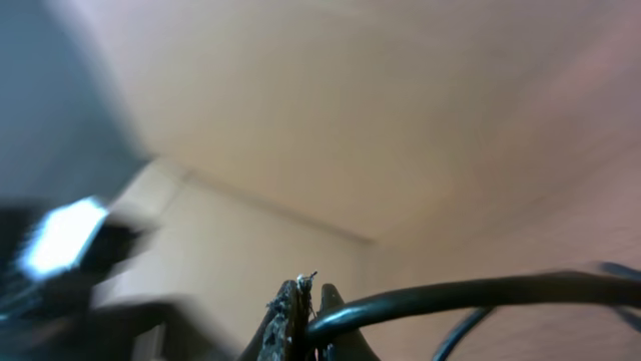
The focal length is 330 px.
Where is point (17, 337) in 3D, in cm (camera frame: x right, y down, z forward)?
(-17.8, 9.4, 19.2)

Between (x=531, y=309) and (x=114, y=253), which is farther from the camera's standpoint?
(x=531, y=309)

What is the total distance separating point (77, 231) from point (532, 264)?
0.374 m

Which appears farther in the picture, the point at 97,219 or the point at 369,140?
the point at 369,140

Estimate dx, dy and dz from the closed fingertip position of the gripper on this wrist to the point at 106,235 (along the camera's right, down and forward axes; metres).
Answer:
(-0.144, 0.004, 0.125)

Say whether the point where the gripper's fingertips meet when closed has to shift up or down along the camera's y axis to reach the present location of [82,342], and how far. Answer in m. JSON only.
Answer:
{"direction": "down", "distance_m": 0.071}

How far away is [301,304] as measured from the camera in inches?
3.02

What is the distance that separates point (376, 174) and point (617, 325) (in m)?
0.458

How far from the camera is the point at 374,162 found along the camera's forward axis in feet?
2.077

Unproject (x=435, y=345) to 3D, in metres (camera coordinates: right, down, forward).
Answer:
(0.156, 0.222, 0.429)

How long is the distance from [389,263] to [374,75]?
40.6 cm

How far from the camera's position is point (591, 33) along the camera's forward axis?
323mm

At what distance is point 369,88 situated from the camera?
51.0 cm

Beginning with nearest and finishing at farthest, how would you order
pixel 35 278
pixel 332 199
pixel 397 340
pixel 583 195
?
pixel 35 278 → pixel 583 195 → pixel 397 340 → pixel 332 199

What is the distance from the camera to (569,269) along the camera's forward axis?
267 millimetres

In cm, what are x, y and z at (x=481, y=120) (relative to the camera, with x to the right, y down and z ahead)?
(24.7, -8.7, 48.9)

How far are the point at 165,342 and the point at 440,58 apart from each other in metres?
0.446

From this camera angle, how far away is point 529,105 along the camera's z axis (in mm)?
386

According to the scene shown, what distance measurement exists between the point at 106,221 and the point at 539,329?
0.355 m

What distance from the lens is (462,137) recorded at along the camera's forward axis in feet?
1.736

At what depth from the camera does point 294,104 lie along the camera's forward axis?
1.905ft

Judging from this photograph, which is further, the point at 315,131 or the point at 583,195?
the point at 315,131

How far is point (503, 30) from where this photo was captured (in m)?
0.389

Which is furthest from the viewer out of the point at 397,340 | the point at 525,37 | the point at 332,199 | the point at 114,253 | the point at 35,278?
the point at 332,199

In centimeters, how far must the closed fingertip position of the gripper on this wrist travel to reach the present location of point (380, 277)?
68.2

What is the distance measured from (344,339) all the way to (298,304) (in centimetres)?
1.8

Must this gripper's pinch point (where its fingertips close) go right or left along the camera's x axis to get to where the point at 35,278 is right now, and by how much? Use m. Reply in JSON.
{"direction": "left", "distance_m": 0.172}
